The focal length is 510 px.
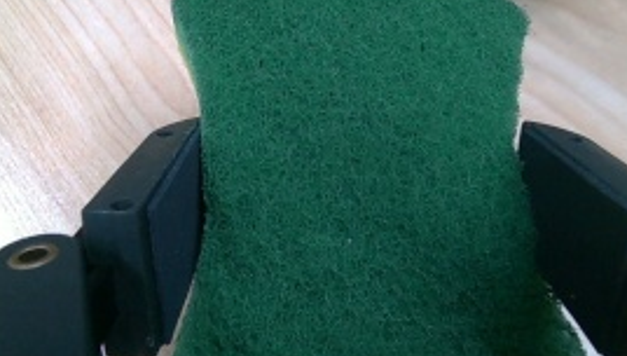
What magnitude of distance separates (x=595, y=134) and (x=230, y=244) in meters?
0.130

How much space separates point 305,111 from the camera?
8.4cm

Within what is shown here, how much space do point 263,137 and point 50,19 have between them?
10.8 centimetres

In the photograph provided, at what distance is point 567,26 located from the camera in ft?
0.566

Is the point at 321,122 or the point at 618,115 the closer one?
the point at 321,122

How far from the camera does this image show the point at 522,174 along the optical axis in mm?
89

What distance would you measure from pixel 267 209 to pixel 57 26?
11.2 centimetres

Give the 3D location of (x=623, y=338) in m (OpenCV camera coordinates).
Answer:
(0.043, 0.022, 0.071)

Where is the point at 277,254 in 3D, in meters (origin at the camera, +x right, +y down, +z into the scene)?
(-0.006, 0.012, 0.080)

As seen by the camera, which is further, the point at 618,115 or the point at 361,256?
the point at 618,115

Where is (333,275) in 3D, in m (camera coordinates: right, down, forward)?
(0.003, 0.015, 0.078)

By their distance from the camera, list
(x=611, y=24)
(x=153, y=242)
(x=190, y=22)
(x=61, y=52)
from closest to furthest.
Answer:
(x=153, y=242) < (x=190, y=22) < (x=61, y=52) < (x=611, y=24)

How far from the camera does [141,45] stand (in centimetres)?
15.3

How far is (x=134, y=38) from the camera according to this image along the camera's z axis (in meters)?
0.154

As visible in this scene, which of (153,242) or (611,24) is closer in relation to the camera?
(153,242)

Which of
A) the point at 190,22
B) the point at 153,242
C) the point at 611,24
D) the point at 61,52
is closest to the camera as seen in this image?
the point at 153,242

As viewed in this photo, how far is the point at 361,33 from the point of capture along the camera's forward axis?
86 millimetres

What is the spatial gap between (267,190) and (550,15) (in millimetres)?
142

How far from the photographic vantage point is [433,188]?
0.081 metres

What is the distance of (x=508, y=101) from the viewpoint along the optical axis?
8.7 centimetres

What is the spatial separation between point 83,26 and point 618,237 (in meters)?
0.150

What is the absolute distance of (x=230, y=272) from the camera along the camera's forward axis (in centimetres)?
8.1

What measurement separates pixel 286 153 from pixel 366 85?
17mm
